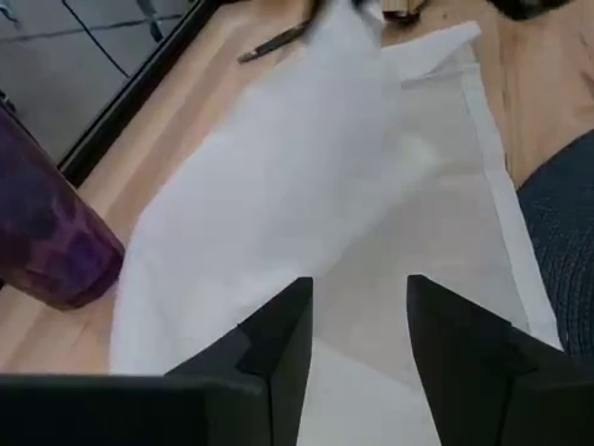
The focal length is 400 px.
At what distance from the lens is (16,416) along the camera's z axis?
0.036 m

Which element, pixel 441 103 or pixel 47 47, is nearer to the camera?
pixel 441 103

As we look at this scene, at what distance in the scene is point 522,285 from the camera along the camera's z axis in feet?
0.667

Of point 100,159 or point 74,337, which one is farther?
point 100,159

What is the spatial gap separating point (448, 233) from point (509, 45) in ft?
0.712

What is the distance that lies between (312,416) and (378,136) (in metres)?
0.206

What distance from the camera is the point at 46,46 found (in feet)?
10.084

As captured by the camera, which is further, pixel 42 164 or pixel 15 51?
pixel 15 51

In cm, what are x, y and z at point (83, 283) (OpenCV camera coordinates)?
(-14.2, 4.0, 27.6)

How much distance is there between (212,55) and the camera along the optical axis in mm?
483

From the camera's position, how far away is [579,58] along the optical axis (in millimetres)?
305

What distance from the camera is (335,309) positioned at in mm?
229

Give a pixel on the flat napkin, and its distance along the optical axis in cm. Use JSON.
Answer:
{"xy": [334, 186], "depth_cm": 28.7}

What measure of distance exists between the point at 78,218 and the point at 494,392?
26.5cm

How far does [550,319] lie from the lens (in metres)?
0.188

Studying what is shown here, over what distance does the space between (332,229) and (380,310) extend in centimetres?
6.7

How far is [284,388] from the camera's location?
0.069 metres

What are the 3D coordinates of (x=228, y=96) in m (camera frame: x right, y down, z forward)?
(-0.069, -0.129, 0.415)
